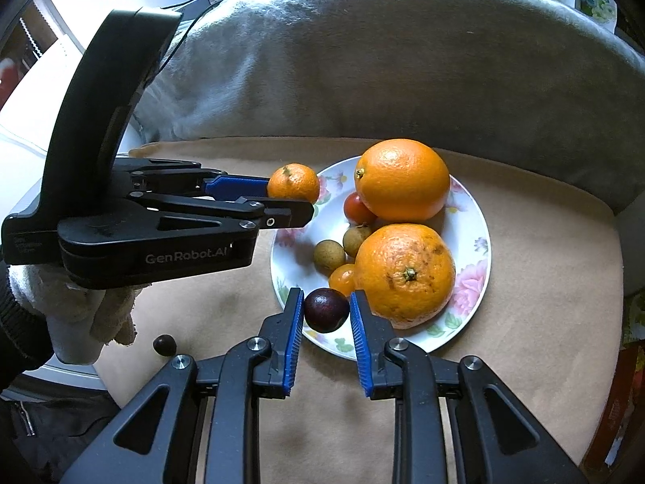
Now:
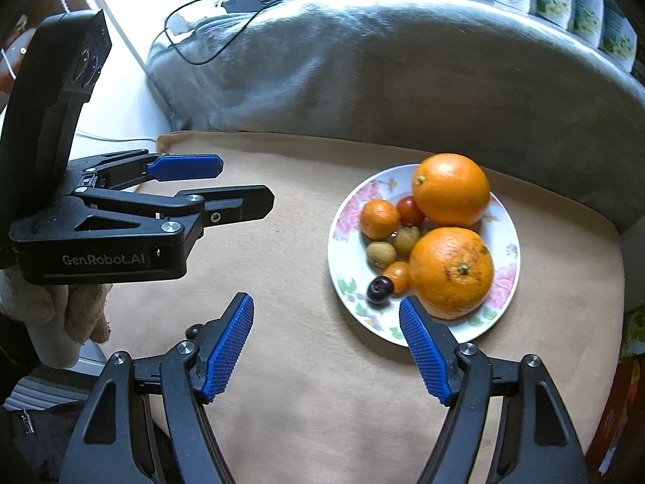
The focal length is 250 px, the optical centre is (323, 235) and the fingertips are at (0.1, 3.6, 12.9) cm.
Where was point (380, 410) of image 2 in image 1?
[334, 425]
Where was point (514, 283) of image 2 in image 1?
[484, 284]
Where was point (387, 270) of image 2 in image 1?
[334, 274]
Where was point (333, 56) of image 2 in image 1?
[265, 51]
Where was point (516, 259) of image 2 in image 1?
[486, 255]
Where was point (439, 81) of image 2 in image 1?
[381, 60]
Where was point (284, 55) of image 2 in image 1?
[222, 59]
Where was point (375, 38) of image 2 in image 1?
[302, 24]
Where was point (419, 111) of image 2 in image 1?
[365, 97]
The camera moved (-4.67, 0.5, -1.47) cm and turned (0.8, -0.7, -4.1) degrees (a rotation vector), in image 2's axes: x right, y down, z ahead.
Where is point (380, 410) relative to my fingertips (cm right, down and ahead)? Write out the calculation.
Match in image 1: (334, 425)
Lens distortion: too large to triangulate
Depth ≈ 16.7 cm
Right of the camera ≈ 4.8 cm
Down from the camera ≈ 14.7 cm
Offset = (right, down, depth) - fingertips = (4.8, 14.7, 16.7) - (0.1, 3.6, 12.9) = (4.7, 11.1, 3.8) cm
Between the fingers? no
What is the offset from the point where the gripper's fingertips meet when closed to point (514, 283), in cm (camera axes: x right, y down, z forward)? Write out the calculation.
Match in image 1: (484, 284)
Lens distortion: too large to triangulate
Depth ≈ 16.0 cm
Right of the camera ≈ 16.0 cm
Down from the camera ≈ 4.0 cm
Offset = (right, down, depth) - fingertips = (16.0, 4.0, 16.0) - (0.1, 3.6, 12.9) = (15.9, 0.4, 3.1) cm
Between the fingers? no
